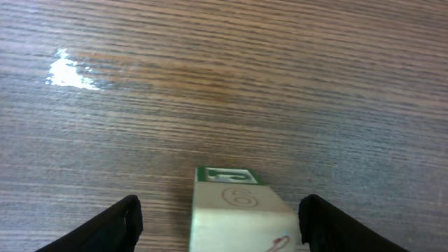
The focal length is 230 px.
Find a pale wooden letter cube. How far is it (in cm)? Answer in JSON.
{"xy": [245, 221], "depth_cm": 6.4}
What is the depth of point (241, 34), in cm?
11.9
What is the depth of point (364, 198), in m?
0.133
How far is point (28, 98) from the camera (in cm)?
11.1
